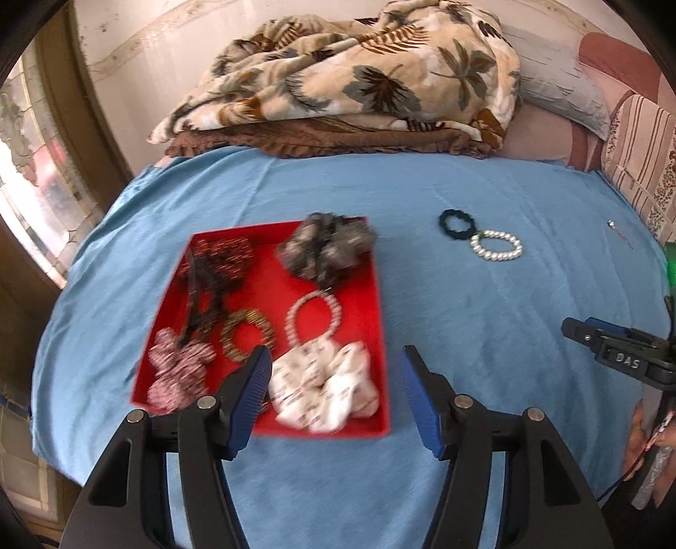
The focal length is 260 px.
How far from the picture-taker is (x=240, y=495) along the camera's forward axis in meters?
0.151

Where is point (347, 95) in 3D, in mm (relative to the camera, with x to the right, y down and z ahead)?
(20, -342, 383)

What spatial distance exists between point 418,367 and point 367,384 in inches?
3.41

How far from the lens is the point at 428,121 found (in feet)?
1.393

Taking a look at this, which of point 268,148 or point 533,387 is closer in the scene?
point 533,387

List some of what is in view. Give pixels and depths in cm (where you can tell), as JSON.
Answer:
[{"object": "stained-glass window", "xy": [34, 177]}, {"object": "blue cloth", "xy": [486, 329], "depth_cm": 22.9}, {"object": "leopard bracelet", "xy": [248, 340]}, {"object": "pearl bracelet", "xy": [313, 316]}, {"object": "folded leaf-print blanket", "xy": [359, 84], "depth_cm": 36.7}, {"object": "red tray", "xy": [372, 304], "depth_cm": 23.6}]

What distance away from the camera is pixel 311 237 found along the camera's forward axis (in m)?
0.273

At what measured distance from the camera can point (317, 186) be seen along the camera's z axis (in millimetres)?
411

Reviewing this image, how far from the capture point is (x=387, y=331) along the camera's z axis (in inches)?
9.56

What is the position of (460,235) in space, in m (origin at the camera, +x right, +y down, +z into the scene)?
(0.162, -0.062, 0.306)

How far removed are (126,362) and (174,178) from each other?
436 millimetres

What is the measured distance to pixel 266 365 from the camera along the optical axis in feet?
0.358

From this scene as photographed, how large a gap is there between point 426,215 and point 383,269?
0.397 ft

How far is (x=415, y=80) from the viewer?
35.0cm

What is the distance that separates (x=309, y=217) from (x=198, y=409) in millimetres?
243

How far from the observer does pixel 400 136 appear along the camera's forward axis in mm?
447

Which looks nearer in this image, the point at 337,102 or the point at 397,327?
the point at 397,327

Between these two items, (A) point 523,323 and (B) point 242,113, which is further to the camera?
(B) point 242,113
